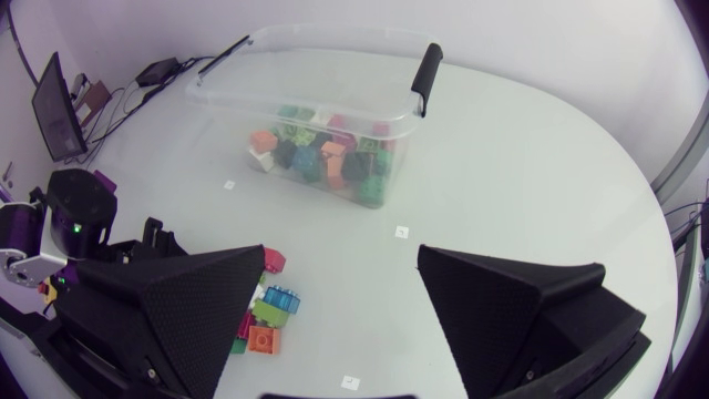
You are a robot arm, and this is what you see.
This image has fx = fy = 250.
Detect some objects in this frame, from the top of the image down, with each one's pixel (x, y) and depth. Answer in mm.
1. clear plastic bin: [334, 109]; 188 mm
2. green toy block: [286, 111]; 209 mm
3. green toy block: [302, 136]; 257 mm
4. red toy block: [260, 141]; 303 mm
5. green toy block: [366, 144]; 224 mm
6. orange toy block: [329, 149]; 257 mm
7. green toy block: [383, 159]; 230 mm
8. white toy block: [264, 162]; 359 mm
9. orange toy block: [334, 163]; 280 mm
10. green toy block: [371, 191]; 296 mm
11. red toy block: [275, 262]; 278 mm
12. blue translucent toy block: [287, 300]; 250 mm
13. green toy block: [274, 317]; 238 mm
14. red toy block: [247, 320]; 246 mm
15. orange toy block: [261, 339]; 236 mm
16. green toy block: [239, 346]; 230 mm

